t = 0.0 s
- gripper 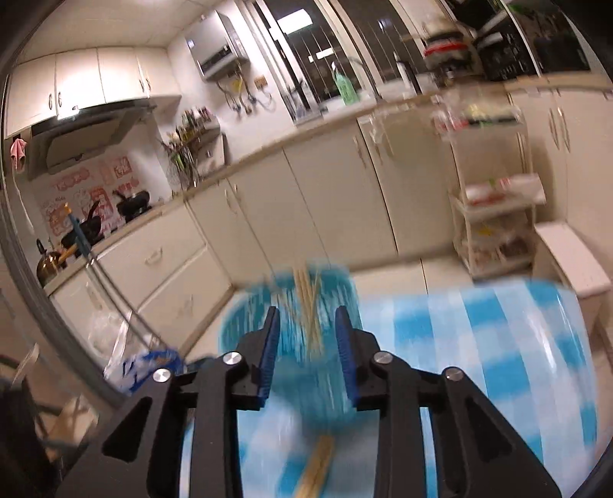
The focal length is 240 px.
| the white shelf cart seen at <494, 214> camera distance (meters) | 0.66 |
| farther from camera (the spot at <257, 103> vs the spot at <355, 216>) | spot at <257, 103> |
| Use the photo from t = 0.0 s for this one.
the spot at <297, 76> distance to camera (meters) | 1.34 |
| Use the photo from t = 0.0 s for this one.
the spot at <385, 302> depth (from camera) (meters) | 0.38 |
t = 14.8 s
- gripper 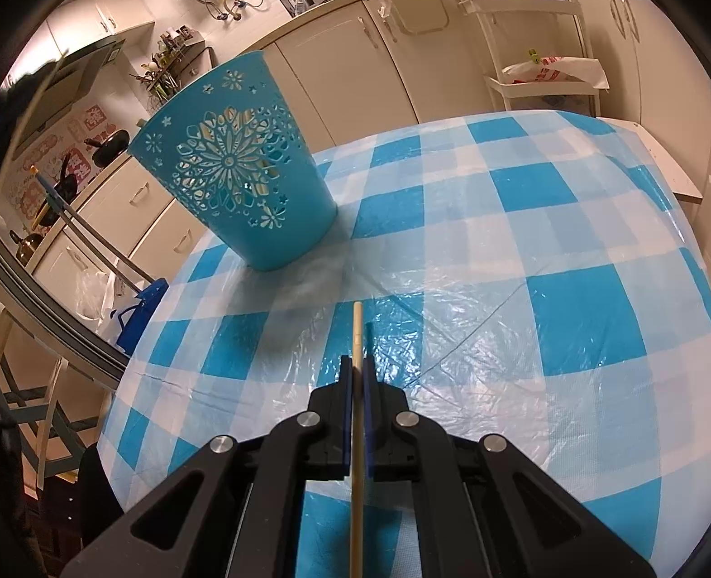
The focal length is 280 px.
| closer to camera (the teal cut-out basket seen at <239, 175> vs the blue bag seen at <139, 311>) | teal cut-out basket |
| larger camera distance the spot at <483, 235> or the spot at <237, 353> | spot at <237, 353> |
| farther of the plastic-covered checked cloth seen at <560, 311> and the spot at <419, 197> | spot at <419, 197> |
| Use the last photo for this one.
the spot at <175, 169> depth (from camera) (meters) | 0.14 |
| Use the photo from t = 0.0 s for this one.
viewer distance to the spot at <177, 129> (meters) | 1.55 |
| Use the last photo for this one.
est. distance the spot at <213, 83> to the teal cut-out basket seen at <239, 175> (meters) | 0.07 |
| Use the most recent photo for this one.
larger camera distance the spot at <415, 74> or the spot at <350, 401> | spot at <415, 74> |
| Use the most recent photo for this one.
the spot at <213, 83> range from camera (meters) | 0.11 |
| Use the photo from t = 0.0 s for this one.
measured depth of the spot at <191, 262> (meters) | 1.32 |
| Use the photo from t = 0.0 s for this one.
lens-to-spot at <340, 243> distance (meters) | 1.21 |
